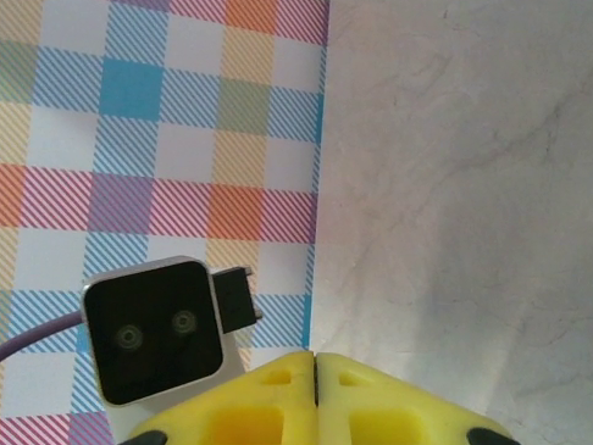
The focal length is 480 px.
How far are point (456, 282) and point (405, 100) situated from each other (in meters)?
0.219

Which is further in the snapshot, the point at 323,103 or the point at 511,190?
the point at 323,103

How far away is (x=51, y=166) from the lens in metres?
0.691

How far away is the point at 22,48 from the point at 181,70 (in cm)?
22.2

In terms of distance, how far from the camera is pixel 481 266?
40.9 centimetres

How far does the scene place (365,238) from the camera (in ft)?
1.993

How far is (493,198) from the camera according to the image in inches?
15.69

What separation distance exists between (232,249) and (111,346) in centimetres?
62.3

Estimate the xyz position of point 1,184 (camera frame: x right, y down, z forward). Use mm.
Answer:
(-410, -53, 670)

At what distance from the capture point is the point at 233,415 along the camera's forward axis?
0.073 metres

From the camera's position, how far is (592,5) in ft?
1.040

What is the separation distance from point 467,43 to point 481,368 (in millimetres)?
295

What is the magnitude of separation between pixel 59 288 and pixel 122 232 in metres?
0.116

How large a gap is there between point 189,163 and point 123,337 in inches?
24.39

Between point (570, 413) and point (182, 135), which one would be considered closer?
point (570, 413)

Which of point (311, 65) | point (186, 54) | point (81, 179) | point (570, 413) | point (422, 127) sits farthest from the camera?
point (311, 65)

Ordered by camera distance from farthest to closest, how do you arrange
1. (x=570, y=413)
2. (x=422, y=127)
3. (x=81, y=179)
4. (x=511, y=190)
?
1. (x=81, y=179)
2. (x=422, y=127)
3. (x=511, y=190)
4. (x=570, y=413)

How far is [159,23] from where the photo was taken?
738mm

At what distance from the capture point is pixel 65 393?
27.64 inches

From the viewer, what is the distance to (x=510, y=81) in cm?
38.7

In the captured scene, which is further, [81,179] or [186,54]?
[186,54]

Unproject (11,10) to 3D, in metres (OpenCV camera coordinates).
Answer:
(-0.405, -0.302, 0.670)

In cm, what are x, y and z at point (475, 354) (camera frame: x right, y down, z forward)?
(15.3, 11.2, 41.0)
